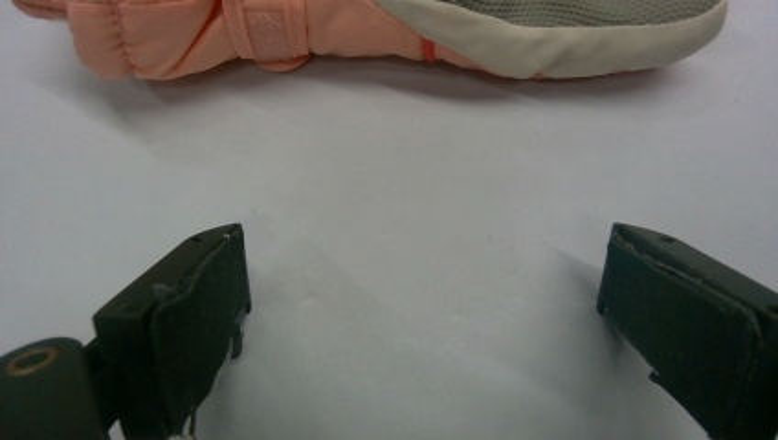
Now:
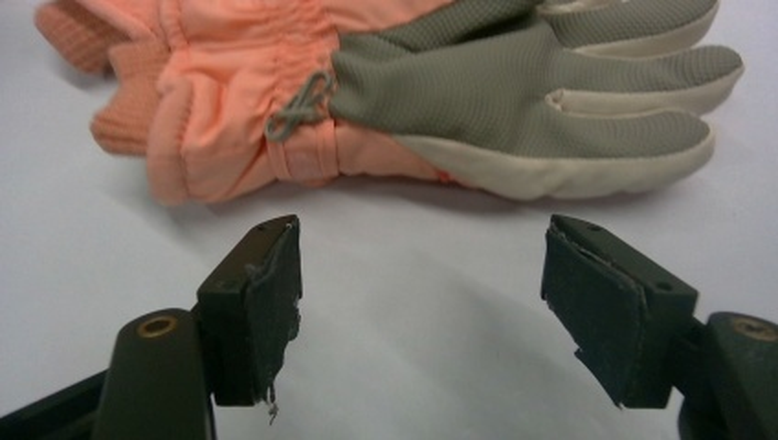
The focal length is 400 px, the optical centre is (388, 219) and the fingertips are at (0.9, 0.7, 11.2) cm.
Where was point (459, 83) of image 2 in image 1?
out of view
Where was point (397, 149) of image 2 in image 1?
[375, 11]
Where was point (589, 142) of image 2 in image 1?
[592, 6]
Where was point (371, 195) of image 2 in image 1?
[348, 81]
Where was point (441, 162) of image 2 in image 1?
[426, 27]
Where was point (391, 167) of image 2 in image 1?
[370, 40]
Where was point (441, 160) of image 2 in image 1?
[426, 25]
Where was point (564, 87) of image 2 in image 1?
out of view
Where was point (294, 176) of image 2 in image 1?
[257, 53]
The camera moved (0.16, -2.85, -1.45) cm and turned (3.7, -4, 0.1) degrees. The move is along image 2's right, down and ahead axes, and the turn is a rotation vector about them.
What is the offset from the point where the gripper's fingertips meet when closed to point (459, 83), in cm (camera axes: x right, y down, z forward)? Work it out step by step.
Same point in image 1: out of view, so can't triangulate
Depth ≈ 12.6 cm
Right of the camera = (x - centre x) * depth / focal length = (459 - 388) * 12.6 / 400 = 2.2 cm
Down from the camera = (y - centre y) * depth / focal length = (83 - 219) * 12.6 / 400 = -4.3 cm
From the fingertips = (right, down, depth) - fingertips = (2.2, -4.3, 12.6) - (0.9, 0.7, 11.2) = (1.3, -5.0, 1.4) cm
If I closed now, would that point be between the fingertips? no
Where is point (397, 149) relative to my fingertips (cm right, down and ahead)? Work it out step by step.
Same point in image 1: (375, 11)
Lens distortion: small
Corrected for the turn = (375, 11) rotated by (-3.7, 4, -0.1) degrees = (403, 43)
Disparity in y = 43 - 149 = -106 px
Pixels from centre = 43 - 219 = -176 px
Depth = (focal length * move down - pixels from centre * move ahead) / disparity = (400 * (-2.85) - (-176) * (-1.45)) / (-106) = (-1140 - 255.2) / (-106) = -1395.2 / (-106) = 13.2 cm
Right of the camera = (x - centre x) * depth / focal length = (397 - 388) * 13.2 / 400 = 0.3 cm
Down from the camera = (y - centre y) * depth / focal length = (149 - 219) * 13.2 / 400 = -2.3 cm
From the fingertips = (right, down, depth) - fingertips = (0.3, -2.3, 13.2) - (0.9, 0.7, 11.2) = (-0.6, -3.0, 2.0) cm
If I closed now, would that point be between the fingertips? no
